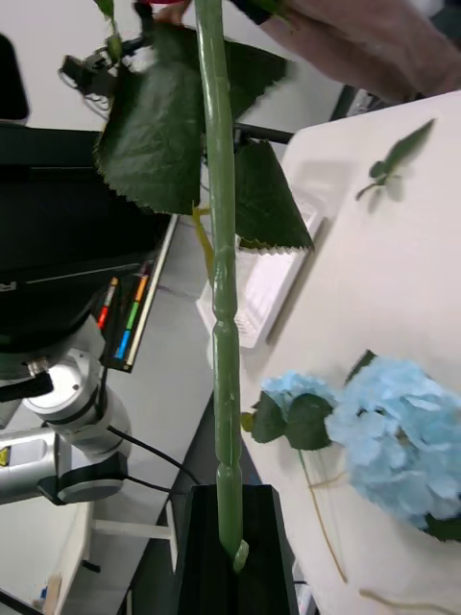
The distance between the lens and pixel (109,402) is 40.6 cm.
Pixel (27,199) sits 13.7 cm from the camera.
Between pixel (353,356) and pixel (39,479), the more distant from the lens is pixel (353,356).
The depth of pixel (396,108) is 67.2 cm.
